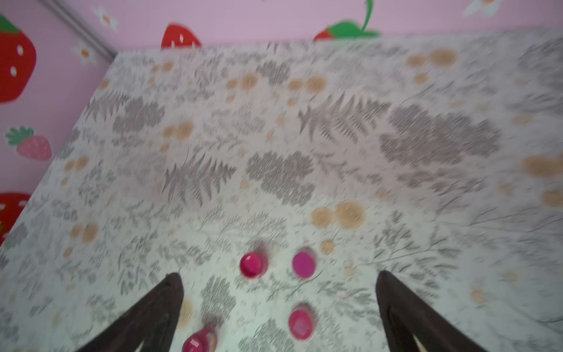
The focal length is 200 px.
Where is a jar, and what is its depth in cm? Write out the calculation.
Location: (252, 265)
Opposite edges: (239, 265), (267, 265)
Size in pixels = 267 - 239 = 28 px
Real size ≈ 4.1 cm
Depth = focal length × real size / size in pixels = 200 × 4.1 / 28 = 29.3 cm
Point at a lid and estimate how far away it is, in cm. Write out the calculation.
Location: (303, 265)
Opposite edges: (292, 267), (315, 261)
Size in pixels = √((315 - 292)² + (267 - 261)²) = 24 px
Real size ≈ 3.3 cm
Depth = focal length × real size / size in pixels = 200 × 3.3 / 24 = 27.5 cm
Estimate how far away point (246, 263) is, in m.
0.288
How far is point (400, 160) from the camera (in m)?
0.303
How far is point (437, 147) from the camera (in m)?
0.298
